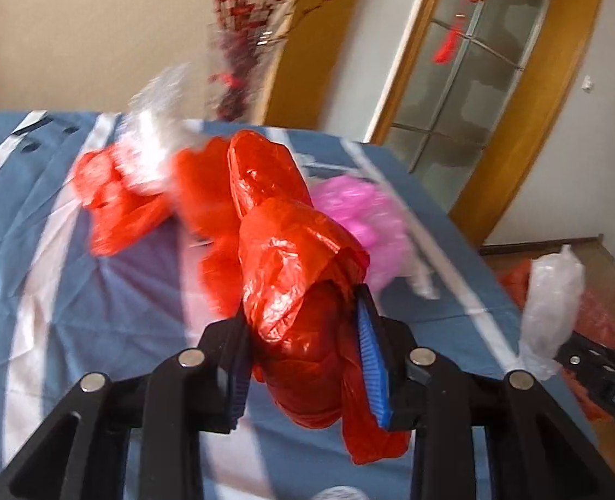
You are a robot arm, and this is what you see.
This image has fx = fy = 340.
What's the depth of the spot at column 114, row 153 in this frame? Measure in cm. Depth: 24.4 cm.
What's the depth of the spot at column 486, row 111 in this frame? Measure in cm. Depth: 146.5 cm.
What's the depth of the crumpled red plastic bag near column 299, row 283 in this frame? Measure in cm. Depth: 9.8 cm.
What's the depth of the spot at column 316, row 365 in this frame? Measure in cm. Depth: 10.1 cm.
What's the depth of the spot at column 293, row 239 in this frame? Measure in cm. Depth: 10.4 cm.
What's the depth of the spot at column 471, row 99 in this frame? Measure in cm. Depth: 138.8 cm.
